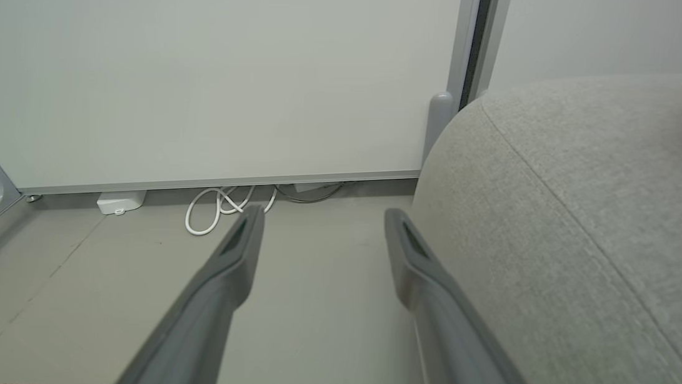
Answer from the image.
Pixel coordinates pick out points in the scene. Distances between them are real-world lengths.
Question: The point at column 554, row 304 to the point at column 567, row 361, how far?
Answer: 2.4 cm

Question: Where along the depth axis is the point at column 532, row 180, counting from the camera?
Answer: 18.1 cm

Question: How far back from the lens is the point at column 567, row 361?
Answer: 11.9 cm

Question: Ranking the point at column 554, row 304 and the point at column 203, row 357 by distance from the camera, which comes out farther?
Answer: the point at column 554, row 304

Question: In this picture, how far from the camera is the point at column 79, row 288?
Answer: 52.2 cm

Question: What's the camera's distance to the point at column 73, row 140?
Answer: 58.6 cm

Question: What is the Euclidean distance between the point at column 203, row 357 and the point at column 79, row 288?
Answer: 66.0 cm

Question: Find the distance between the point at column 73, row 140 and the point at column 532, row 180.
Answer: 77.5 cm

